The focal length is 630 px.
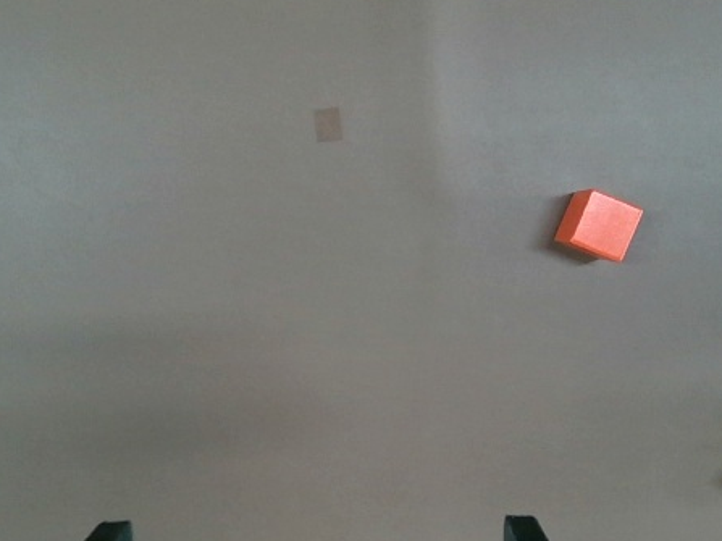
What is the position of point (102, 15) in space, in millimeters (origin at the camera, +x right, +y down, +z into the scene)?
(-232, -229, 568)

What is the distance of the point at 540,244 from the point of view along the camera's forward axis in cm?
58.9

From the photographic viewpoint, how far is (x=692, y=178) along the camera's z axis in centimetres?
58.6

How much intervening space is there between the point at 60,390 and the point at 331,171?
33.4cm

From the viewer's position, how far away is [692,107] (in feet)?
1.90

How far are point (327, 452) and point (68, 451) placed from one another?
0.828 feet

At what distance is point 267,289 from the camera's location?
0.59 meters

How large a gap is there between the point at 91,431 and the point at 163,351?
4.29 inches

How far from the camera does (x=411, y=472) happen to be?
23.88 inches

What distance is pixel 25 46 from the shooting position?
57.0 cm

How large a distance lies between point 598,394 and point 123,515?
48.1cm

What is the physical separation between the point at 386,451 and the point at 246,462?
0.14 m

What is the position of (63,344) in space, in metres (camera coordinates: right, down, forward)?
(-0.284, 0.071, 0.593)

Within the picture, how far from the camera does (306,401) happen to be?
60.0 centimetres

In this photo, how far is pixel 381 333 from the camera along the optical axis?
0.59m

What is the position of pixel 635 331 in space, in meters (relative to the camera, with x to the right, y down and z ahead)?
(0.264, 0.059, 0.597)

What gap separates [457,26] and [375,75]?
0.282ft

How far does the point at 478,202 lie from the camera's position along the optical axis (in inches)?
23.05
